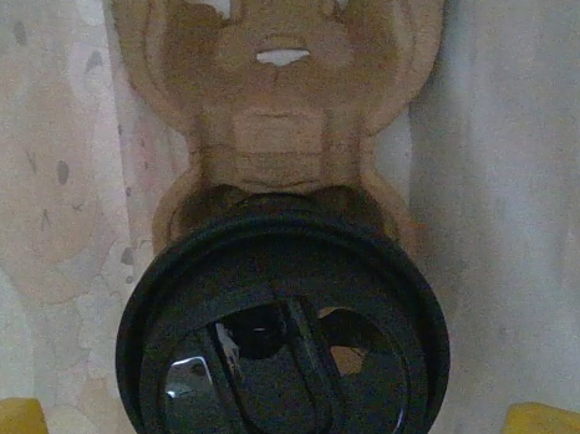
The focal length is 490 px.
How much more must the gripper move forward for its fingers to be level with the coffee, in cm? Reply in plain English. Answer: It's 2.4 cm.
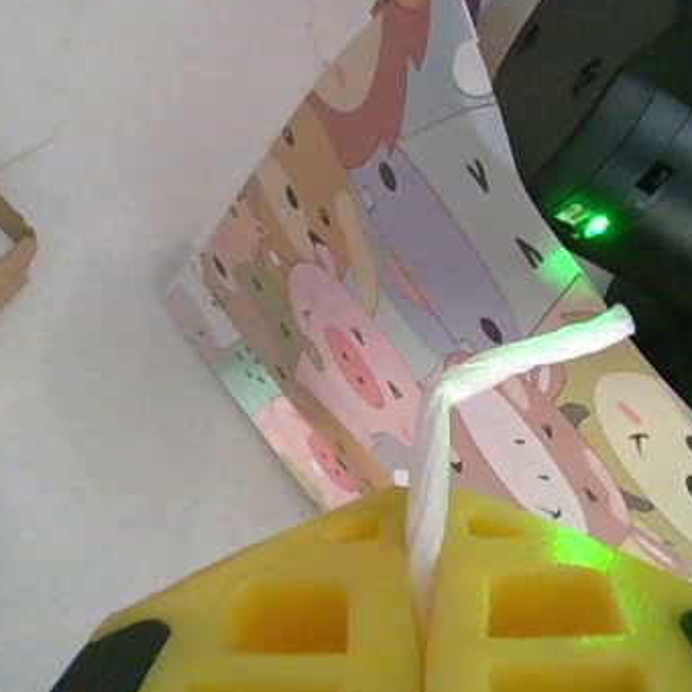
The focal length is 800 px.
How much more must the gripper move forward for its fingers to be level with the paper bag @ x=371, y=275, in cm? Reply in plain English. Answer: It's 9.5 cm.
